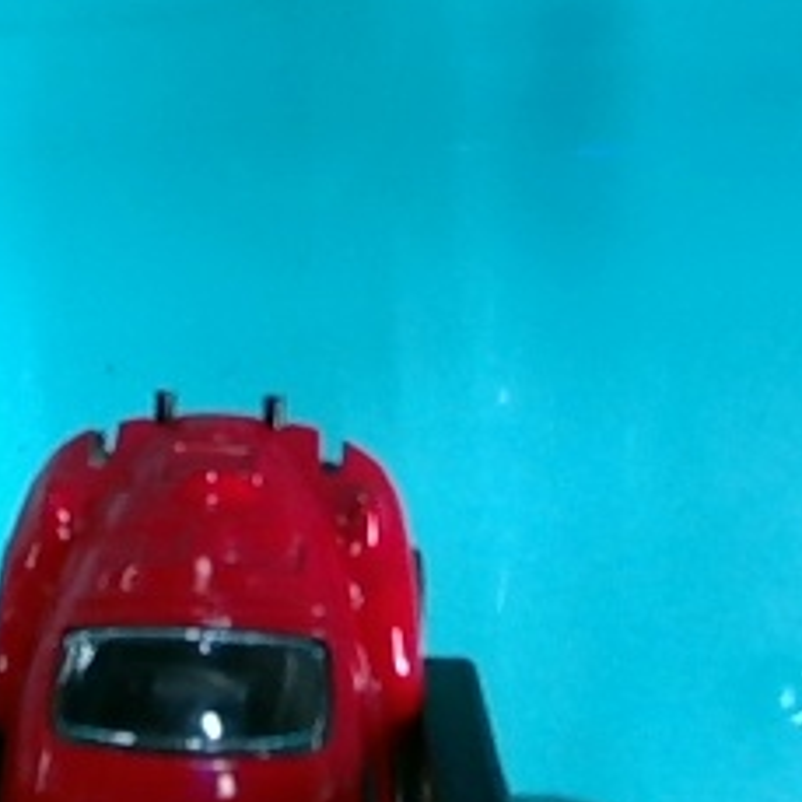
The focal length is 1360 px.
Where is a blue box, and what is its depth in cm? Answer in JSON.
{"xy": [800, 113], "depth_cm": 18.5}
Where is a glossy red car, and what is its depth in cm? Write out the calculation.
Position in the image: (208, 604)
Endpoints: (8, 738), (397, 738)
Size in pixels = 397 - 8 = 389 px
Real size ≈ 3.8 cm
Distance from the camera = focal length * real size / size in pixels = 1360 * 3.8 / 389 = 13.3 cm
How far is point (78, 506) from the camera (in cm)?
14.6
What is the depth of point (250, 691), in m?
0.13
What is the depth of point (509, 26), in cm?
19.3
